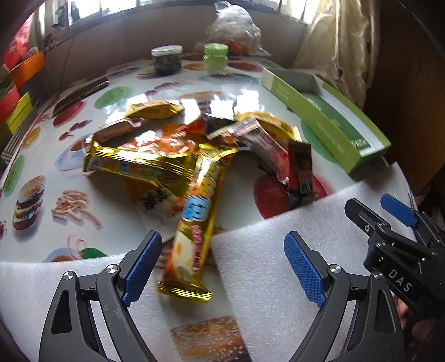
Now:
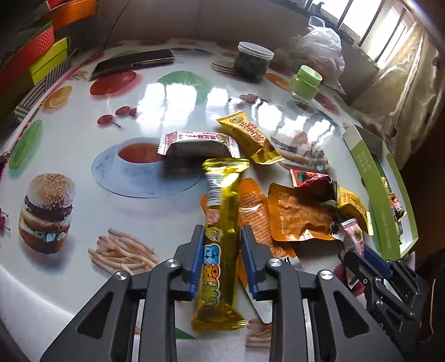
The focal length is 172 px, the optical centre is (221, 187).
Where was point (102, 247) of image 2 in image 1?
[58, 204]
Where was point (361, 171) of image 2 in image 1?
[285, 101]
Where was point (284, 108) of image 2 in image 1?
[194, 82]
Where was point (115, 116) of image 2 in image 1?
[69, 131]
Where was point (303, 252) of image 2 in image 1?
hidden
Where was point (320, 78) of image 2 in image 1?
[224, 48]
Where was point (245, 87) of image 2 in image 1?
[161, 80]
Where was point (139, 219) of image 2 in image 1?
[79, 178]
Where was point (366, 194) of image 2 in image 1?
[295, 117]
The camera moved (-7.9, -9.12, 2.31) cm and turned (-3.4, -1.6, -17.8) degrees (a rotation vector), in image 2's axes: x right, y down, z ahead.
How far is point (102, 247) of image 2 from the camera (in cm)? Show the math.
Match in image 1: (58, 204)
Lens distortion: too large to triangulate
Depth ≈ 10.5 cm
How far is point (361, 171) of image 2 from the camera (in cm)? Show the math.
Match in image 1: (285, 101)
Lens distortion: too large to triangulate
Depth ≈ 21.4 cm
